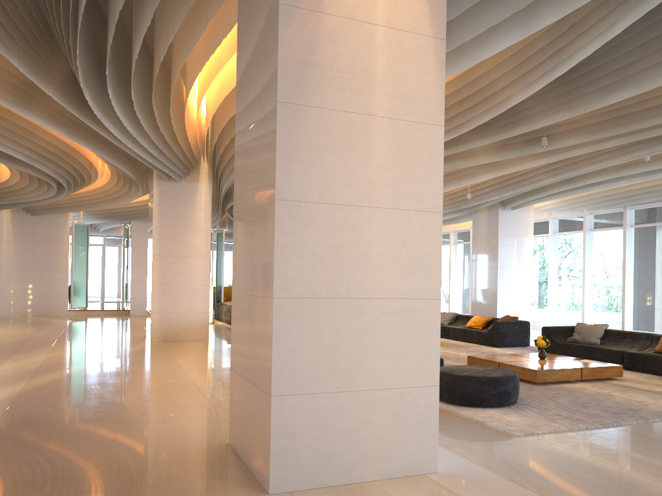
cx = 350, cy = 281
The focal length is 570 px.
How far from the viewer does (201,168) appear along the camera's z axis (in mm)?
12842

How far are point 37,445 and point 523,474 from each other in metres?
3.79

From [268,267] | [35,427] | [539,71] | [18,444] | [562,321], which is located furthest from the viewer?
[562,321]

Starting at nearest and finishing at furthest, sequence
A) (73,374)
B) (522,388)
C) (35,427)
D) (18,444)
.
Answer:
1. (18,444)
2. (35,427)
3. (522,388)
4. (73,374)

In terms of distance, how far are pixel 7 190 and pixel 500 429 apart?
1593 centimetres

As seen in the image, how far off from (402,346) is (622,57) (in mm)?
4413

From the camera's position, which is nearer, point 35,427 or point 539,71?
point 35,427

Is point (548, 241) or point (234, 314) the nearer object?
point (234, 314)

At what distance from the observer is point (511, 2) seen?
15.4 ft

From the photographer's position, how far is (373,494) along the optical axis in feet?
12.1

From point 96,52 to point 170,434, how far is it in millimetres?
5276

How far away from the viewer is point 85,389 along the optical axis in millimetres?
6983

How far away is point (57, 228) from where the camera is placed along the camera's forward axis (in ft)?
67.3

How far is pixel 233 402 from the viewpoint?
15.2 feet

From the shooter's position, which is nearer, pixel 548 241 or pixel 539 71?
pixel 539 71

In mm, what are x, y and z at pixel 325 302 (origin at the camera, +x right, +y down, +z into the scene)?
(-167, 142, 3779)

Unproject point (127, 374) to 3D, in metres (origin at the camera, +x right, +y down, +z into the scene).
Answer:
(-3.14, 1.32, 8.08)

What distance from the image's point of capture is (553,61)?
227 inches

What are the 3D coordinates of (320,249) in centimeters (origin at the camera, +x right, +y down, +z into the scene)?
(-20, -21, 376)

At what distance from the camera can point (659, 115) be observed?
7.36 meters

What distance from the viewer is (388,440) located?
397 centimetres

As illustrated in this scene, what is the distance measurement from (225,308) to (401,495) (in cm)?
1496

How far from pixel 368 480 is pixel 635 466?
2.10 metres
